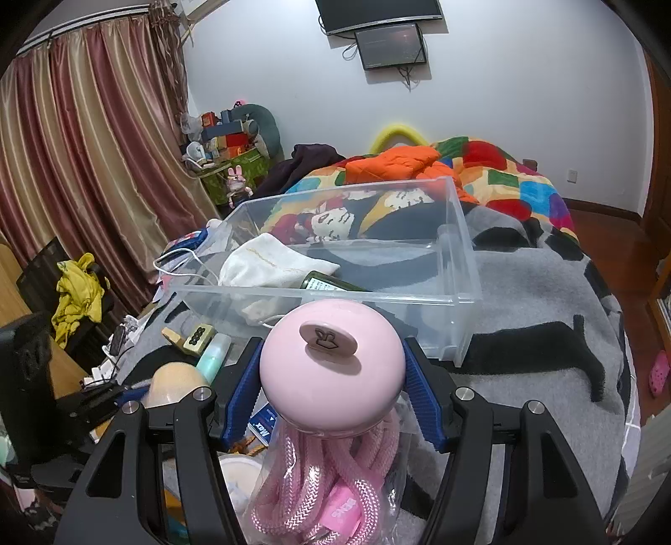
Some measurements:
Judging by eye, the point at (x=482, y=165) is 65.1 centimetres from the camera.
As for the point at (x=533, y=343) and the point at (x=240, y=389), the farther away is the point at (x=533, y=343).
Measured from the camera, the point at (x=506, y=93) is 100.2 centimetres away.
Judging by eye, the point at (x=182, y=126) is 161.2 centimetres from the camera.
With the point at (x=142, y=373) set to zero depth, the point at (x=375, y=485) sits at -12.7 centimetres.
